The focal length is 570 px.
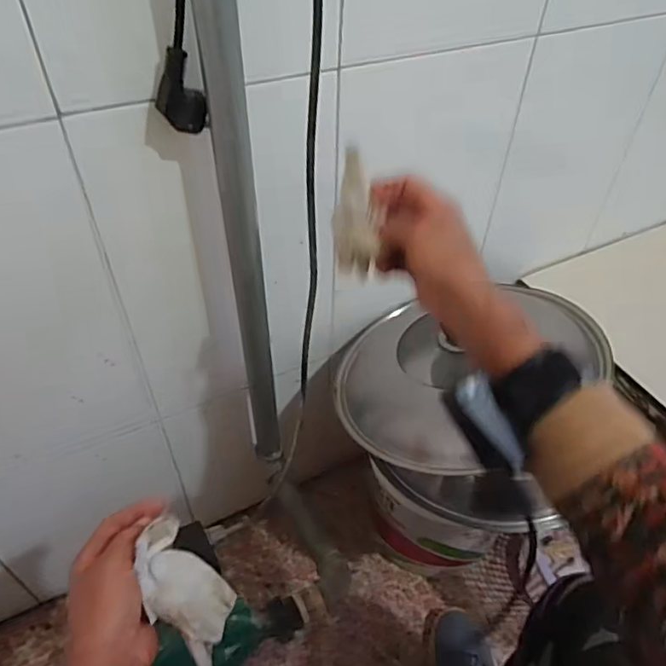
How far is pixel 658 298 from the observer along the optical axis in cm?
111.2

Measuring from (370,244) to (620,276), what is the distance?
2.920 ft

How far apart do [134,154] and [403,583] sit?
753 mm

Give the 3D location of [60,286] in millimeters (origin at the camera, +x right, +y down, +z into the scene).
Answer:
(-261, -43, 563)

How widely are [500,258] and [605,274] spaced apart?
0.35 meters

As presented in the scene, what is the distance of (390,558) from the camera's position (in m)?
0.94

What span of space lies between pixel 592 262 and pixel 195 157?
36.68 inches

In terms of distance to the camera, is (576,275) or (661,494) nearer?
(661,494)

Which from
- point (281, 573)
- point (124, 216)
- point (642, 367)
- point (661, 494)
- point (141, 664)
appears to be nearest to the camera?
point (661, 494)

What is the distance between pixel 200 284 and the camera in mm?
632

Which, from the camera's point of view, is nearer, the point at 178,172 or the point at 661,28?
the point at 178,172

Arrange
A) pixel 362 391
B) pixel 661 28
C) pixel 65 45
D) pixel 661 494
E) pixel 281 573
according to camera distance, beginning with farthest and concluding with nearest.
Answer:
1. pixel 281 573
2. pixel 661 28
3. pixel 362 391
4. pixel 65 45
5. pixel 661 494

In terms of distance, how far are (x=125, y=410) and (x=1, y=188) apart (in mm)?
318

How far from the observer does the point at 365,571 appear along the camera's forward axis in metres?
0.93

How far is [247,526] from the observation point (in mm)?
975

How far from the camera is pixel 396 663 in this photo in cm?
83.2

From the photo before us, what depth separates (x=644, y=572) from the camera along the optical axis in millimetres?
310

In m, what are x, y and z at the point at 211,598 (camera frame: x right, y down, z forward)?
(-0.088, 0.194, 0.413)

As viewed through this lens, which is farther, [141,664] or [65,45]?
[65,45]

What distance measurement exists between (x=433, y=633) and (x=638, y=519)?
2.048ft

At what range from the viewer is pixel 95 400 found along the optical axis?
27.06 inches

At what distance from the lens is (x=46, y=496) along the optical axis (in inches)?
29.41

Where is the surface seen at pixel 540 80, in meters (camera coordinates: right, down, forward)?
(0.312, -0.378, 0.862)
